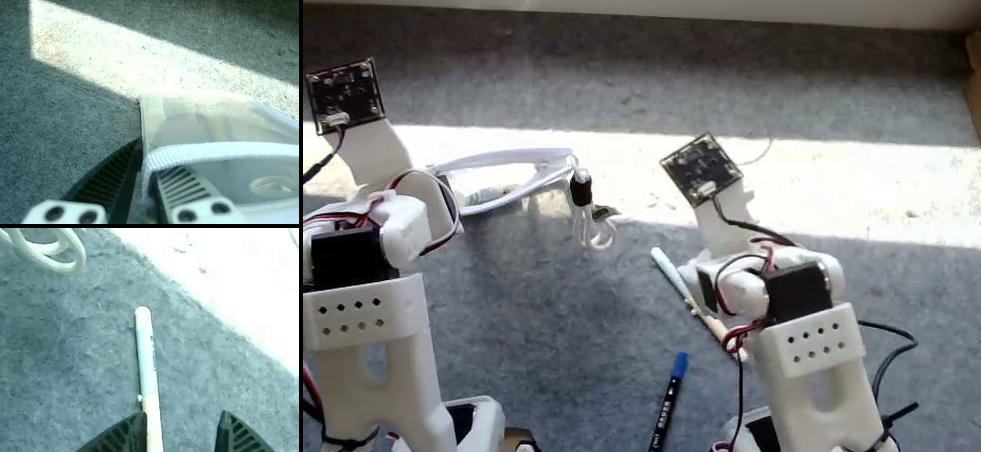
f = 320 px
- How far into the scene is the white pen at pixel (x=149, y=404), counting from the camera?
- About 22.6 centimeters.
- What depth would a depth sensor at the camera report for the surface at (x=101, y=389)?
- About 23.0 centimeters.
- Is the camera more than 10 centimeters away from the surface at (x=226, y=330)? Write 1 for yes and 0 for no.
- 1
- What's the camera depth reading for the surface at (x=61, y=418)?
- About 22.6 centimeters.
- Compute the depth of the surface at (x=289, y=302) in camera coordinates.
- About 24.7 centimeters.
